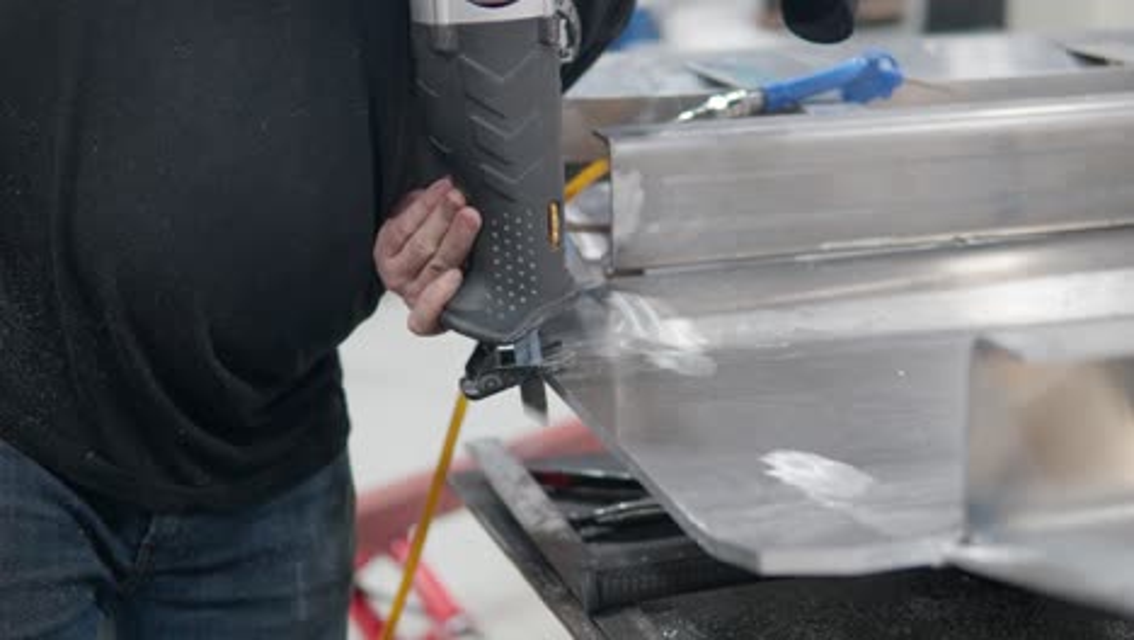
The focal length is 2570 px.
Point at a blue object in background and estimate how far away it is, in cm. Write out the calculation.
Location: (839, 81)
Edge pixels: (764, 98), (900, 69)
Span in the image = sqrt((900 - 764)^2 + (98 - 69)^2) = 139 px
True span: about 10.0 cm
Depth = focal length * true span / span in the image = 2570 * 10.0 / 139 = 184.9 cm
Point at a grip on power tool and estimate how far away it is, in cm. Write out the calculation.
Location: (500, 166)
Edge pixels: (485, 23), (519, 338)
Span in the image = sqrt((519 - 485)^2 + (338 - 23)^2) = 317 px
True span: about 18.9 cm
Depth = focal length * true span / span in the image = 2570 * 18.9 / 317 = 153.2 cm
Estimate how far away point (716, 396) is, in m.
1.497
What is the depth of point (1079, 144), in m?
1.770
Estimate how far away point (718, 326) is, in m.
1.628
